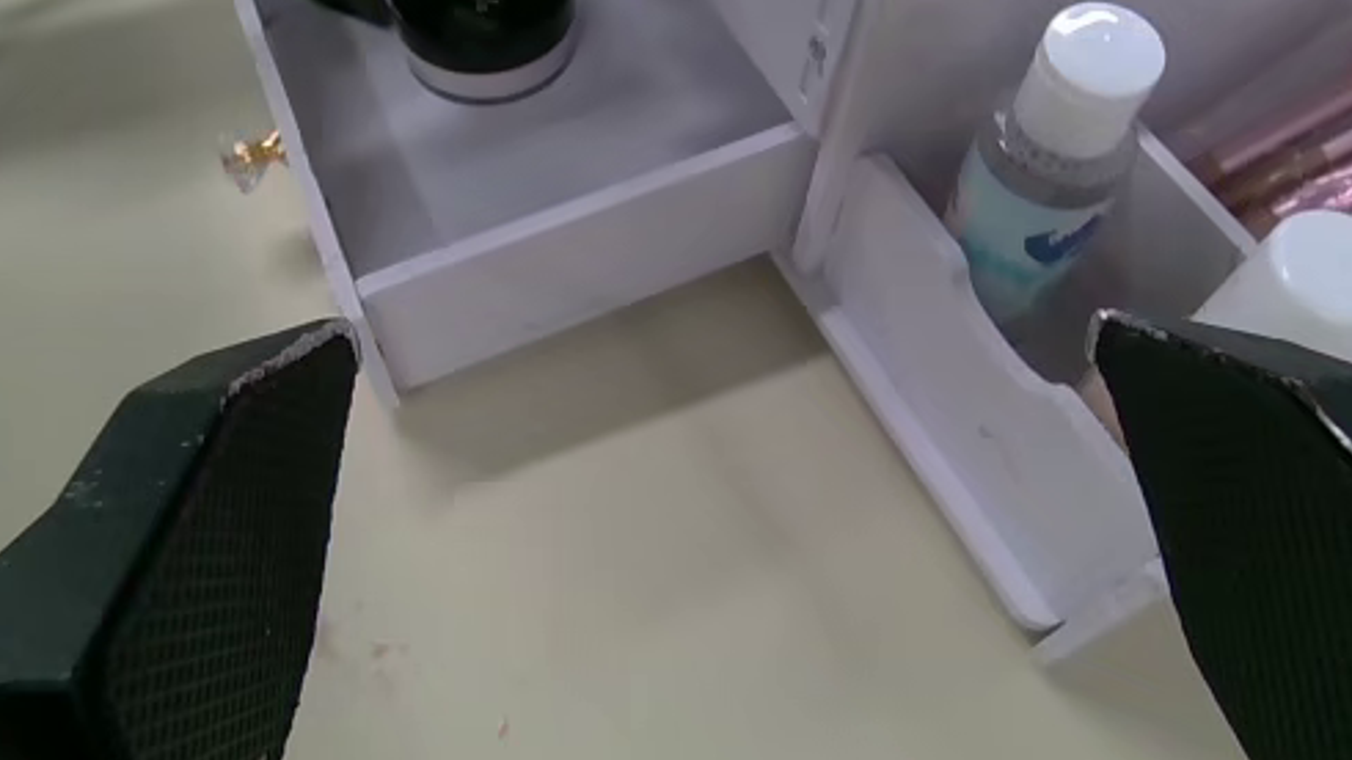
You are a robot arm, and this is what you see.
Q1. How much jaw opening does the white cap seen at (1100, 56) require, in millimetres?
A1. 21 millimeters

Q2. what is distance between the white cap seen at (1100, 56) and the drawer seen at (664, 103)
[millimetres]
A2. 142 millimeters

